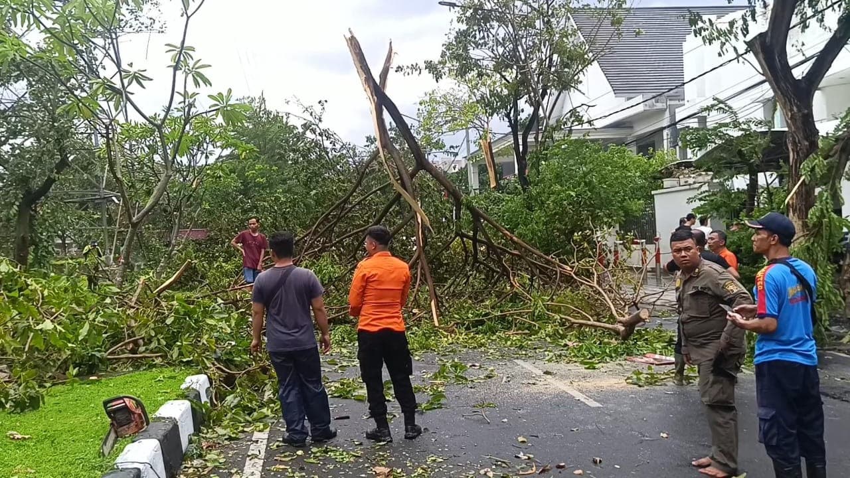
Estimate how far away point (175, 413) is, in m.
5.141
